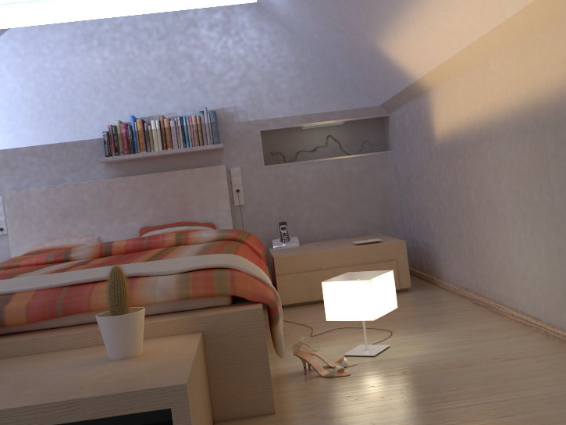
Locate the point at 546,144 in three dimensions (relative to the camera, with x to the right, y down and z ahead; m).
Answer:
(1.04, -0.27, 2.70)

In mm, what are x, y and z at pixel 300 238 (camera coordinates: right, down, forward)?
(133, 202, 5354)

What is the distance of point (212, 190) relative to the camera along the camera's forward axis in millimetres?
5205

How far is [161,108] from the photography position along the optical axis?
5.27 meters

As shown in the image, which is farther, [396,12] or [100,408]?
[396,12]

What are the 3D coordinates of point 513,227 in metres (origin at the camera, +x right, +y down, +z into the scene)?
(1.05, 0.07, 3.15)

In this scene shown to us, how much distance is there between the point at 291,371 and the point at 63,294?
3.20 feet

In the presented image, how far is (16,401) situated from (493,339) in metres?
1.99

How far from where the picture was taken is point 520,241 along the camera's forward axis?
309cm

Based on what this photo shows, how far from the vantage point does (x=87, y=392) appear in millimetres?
1691

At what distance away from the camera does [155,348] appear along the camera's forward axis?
211cm

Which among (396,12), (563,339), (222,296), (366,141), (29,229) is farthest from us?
(366,141)

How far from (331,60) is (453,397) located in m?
3.45

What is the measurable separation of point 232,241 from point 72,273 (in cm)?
150

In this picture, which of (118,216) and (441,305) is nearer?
(441,305)

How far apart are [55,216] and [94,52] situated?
1.27 meters

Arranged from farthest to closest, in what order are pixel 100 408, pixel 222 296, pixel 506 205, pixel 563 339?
pixel 506 205 > pixel 563 339 > pixel 222 296 > pixel 100 408

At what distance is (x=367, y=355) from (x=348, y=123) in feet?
10.0

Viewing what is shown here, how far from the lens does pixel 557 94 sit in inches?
101

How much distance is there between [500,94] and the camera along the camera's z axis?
122 inches

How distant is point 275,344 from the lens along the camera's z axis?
2.41 meters

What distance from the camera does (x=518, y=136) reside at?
9.72ft

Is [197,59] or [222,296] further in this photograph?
[197,59]
